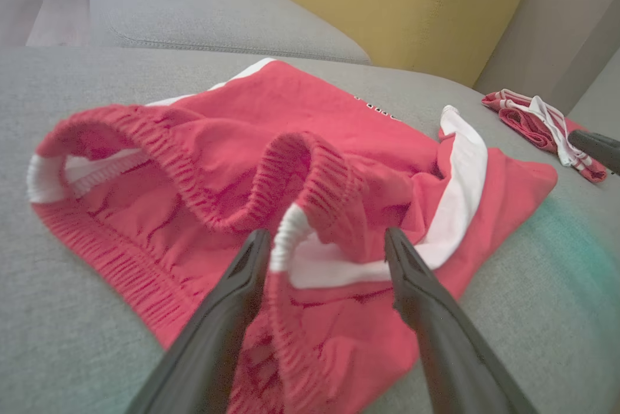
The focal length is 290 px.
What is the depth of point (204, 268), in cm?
12.1
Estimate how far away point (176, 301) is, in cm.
10.8
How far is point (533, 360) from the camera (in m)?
0.151
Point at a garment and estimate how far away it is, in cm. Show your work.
Location: (536, 120)
Opposite edges: (496, 92), (605, 168)
Apparent size = √((605 - 496)² + (168 - 92)²) = 133 px
Physical size ≈ 17.1 cm
Distance from the camera = focal length · physical size / apparent size = 290 · 17.1 / 133 = 37.3 cm
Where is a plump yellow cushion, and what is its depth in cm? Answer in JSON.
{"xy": [428, 31], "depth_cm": 63.5}
